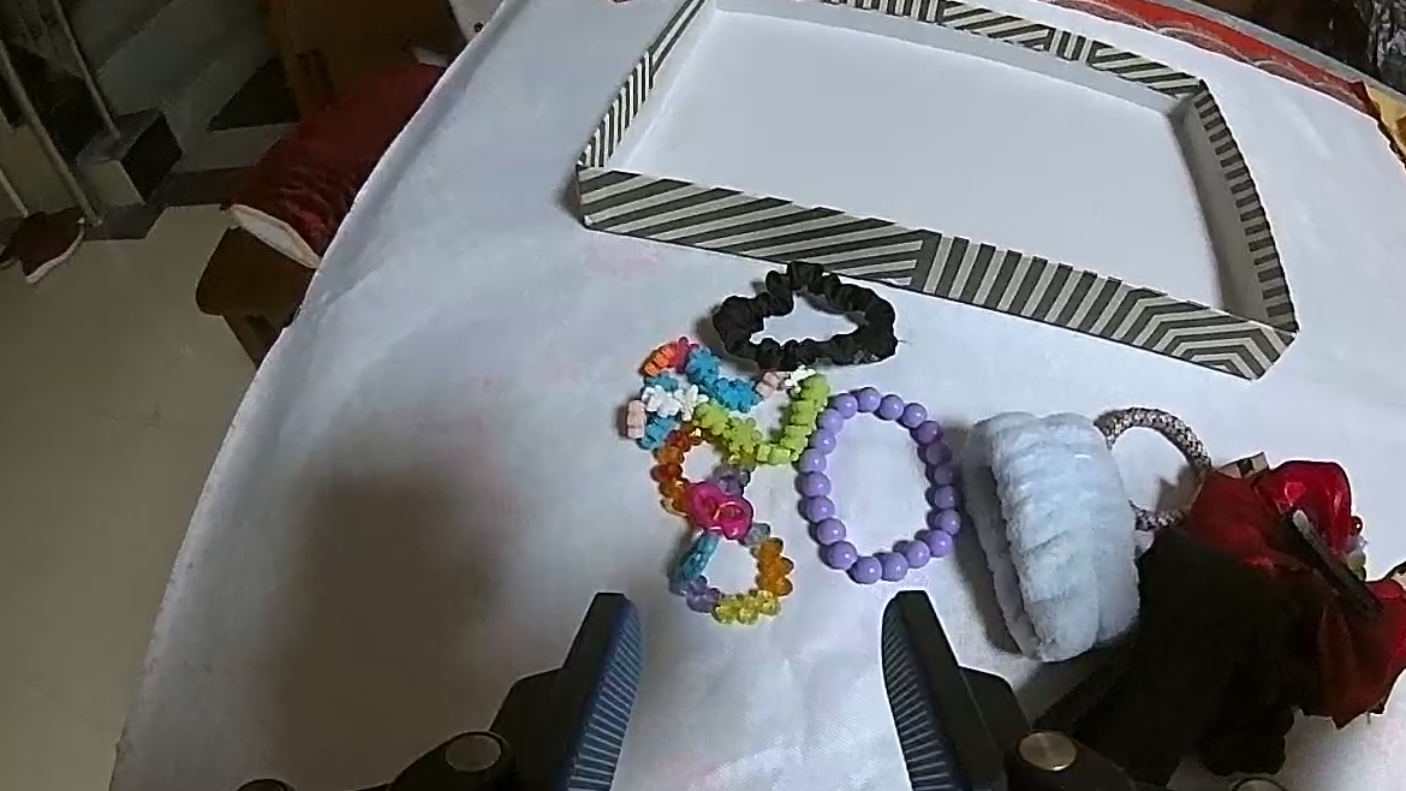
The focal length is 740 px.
<question>How far off is the pale blue fluffy scrunchie at (1047,497) from whoever took this picture, in mm?</question>
<answer>about 220 millimeters</answer>
<question>Roughly how far is the striped tray at (959,268) from the pale blue fluffy scrunchie at (1047,497) in the actual scene, in mm?</question>
<answer>about 111 millimeters</answer>
<question>Report the depth value at the black scrunchie at (739,317). Measure in mm.</question>
<answer>about 281 millimeters</answer>
<question>Find the true width of the black scrunchie at (739,317). Measure in mm.</question>
<answer>about 72 millimeters</answer>
<question>distance camera the striped tray at (959,268)
Measure in mm.</question>
<answer>about 289 millimeters</answer>
